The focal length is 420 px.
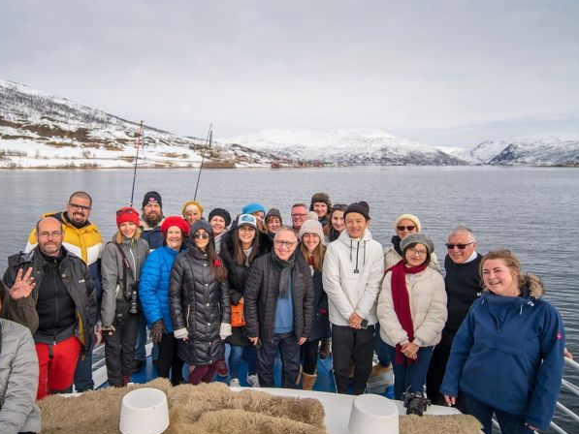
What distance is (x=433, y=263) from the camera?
4.38 meters

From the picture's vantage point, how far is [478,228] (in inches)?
995

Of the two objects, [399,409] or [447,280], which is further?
[447,280]

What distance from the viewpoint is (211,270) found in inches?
163

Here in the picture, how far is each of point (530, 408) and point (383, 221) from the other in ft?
79.1

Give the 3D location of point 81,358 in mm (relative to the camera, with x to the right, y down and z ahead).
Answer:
(-2132, 1461, 3987)

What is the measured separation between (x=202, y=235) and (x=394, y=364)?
2.31 metres

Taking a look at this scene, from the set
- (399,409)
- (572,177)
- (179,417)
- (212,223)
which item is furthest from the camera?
(572,177)

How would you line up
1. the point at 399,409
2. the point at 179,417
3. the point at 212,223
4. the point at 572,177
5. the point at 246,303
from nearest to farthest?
1. the point at 179,417
2. the point at 399,409
3. the point at 246,303
4. the point at 212,223
5. the point at 572,177

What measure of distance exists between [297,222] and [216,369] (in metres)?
2.73

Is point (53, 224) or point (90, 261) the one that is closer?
point (53, 224)

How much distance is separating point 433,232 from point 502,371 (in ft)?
69.9

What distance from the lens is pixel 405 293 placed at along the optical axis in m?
4.12

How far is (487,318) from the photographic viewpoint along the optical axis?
3.24m

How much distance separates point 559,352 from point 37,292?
4.01m

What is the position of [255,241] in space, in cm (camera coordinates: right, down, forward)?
(-39, 29, 462)

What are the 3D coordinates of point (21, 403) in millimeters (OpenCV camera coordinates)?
(-1580, 1103, 2235)

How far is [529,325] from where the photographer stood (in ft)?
10.1

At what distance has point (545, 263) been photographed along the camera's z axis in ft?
56.1

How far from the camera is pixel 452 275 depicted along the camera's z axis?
426 centimetres

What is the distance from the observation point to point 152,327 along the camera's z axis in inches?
164

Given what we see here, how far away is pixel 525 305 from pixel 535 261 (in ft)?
53.6

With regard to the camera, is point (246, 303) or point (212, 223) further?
point (212, 223)
